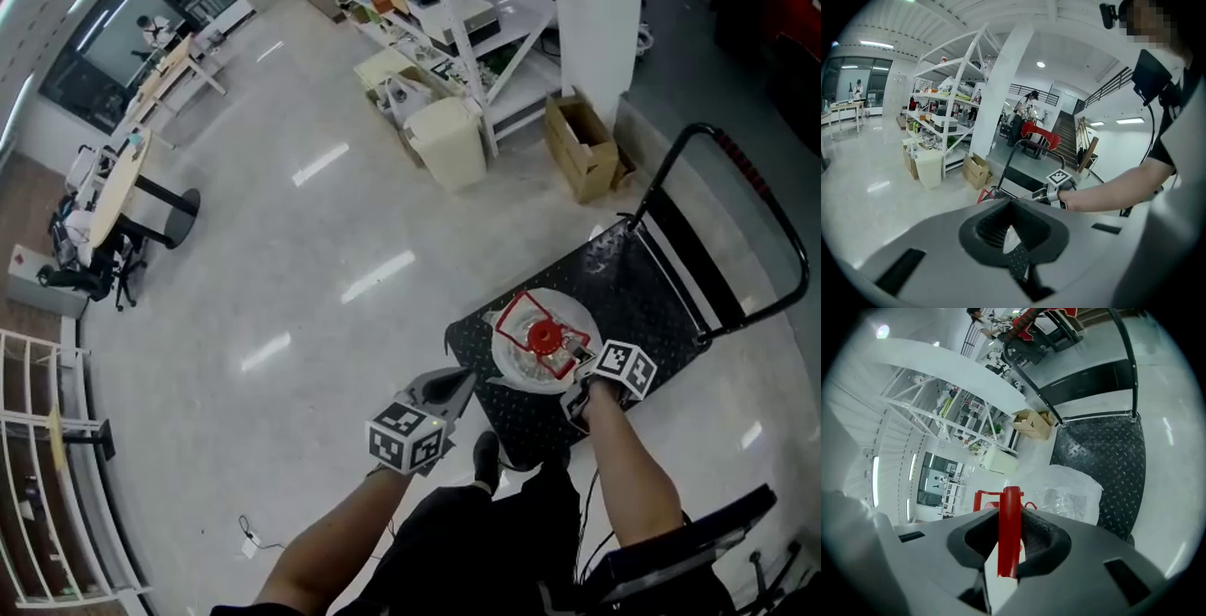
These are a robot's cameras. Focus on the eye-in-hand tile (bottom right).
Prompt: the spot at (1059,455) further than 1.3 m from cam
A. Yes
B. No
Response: B

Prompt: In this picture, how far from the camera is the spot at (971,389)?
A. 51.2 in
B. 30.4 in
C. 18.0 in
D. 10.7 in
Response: B

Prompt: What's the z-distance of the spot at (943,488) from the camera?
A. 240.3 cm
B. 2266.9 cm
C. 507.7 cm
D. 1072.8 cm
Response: C

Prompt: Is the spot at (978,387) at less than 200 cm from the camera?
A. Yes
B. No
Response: A

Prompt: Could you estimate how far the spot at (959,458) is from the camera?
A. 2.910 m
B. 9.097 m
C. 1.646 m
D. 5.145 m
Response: D

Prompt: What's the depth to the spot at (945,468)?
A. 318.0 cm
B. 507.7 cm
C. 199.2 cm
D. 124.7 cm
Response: B

